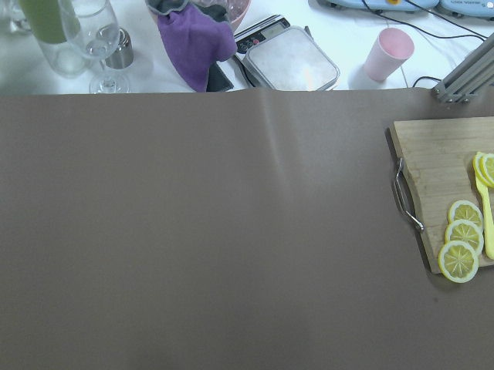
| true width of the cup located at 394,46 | 6.6 centimeters. |
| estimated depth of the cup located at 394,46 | 71.2 centimeters. |
